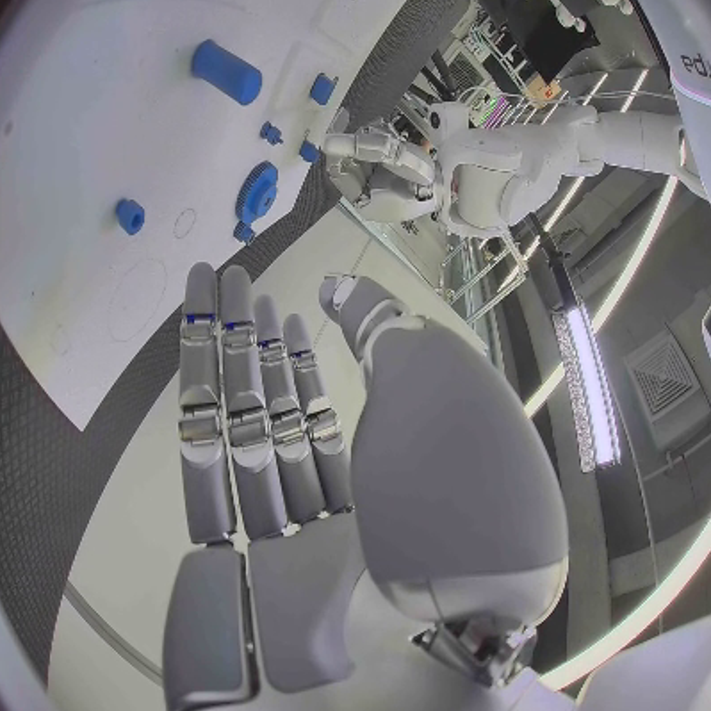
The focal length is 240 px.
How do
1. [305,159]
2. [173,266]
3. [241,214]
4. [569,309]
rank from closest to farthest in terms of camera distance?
1. [173,266]
2. [241,214]
3. [305,159]
4. [569,309]

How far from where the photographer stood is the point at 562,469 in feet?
5.344

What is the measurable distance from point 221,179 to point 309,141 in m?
0.156

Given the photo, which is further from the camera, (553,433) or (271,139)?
(553,433)

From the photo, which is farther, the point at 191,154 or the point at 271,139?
the point at 271,139

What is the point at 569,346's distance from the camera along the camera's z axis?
0.512 m

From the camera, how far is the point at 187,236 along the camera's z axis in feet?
0.586

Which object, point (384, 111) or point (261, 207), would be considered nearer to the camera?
point (261, 207)

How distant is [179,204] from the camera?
0.474 feet

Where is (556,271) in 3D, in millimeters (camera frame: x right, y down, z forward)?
(625, -221, 573)

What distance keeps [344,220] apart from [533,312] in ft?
8.740

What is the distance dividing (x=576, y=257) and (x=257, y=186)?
15.134ft

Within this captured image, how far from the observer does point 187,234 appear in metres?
0.177

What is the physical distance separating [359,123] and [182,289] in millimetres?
420

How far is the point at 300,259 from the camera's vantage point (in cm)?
134.0

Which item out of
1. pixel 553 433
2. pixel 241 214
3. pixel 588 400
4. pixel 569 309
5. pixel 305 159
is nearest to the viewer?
pixel 241 214

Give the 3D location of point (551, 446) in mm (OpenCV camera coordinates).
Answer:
(1876, 688, 1759)

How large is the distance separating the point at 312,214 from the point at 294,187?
24.5cm

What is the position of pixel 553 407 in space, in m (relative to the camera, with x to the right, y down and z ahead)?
(1.971, 0.398, 1.871)

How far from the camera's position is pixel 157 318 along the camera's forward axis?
0.641 ft

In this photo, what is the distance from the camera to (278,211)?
0.362 meters

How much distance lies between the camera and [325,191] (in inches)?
21.52

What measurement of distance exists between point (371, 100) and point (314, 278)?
101.9 centimetres
